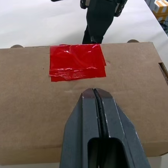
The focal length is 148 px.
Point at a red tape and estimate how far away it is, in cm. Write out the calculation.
Pixel: (77, 62)
Edge pixels: (49, 64), (104, 59)
Apparent span = sqrt((104 - 49)**2 + (64 - 59)**2) = 55 px
Real span ~ 4.7 cm
Distance from the camera = focal length * real span / apparent span = 148 * 4.7 / 55 = 12.6 cm
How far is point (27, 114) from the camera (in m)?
0.10
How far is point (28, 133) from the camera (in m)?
0.09
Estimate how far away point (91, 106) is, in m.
0.07
